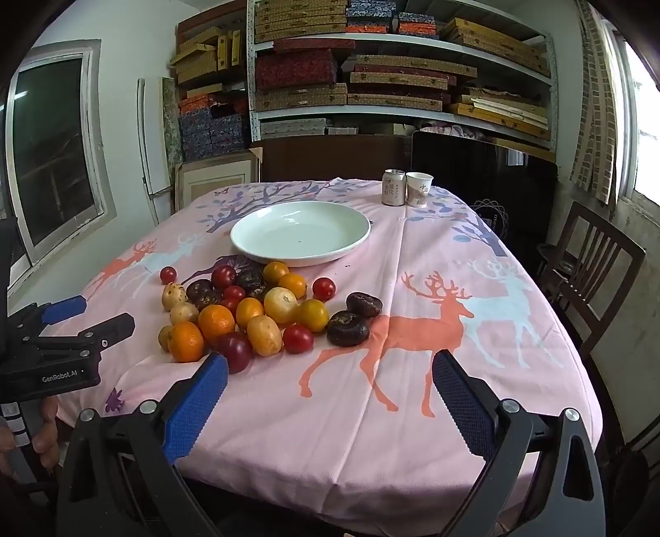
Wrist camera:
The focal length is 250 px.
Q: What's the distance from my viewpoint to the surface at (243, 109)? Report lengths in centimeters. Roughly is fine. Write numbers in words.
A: one hundred thirty-two centimetres
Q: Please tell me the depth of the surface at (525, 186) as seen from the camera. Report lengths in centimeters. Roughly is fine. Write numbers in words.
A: one hundred nine centimetres
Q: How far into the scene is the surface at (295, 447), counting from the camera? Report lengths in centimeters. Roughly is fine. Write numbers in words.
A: sixteen centimetres
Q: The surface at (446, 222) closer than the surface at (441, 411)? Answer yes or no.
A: no
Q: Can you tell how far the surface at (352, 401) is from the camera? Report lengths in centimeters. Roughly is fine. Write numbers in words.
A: twenty centimetres
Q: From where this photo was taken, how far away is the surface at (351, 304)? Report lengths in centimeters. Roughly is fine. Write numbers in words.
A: twenty-nine centimetres
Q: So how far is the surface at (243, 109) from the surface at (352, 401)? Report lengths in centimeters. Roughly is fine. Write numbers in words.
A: one hundred seventy-eight centimetres
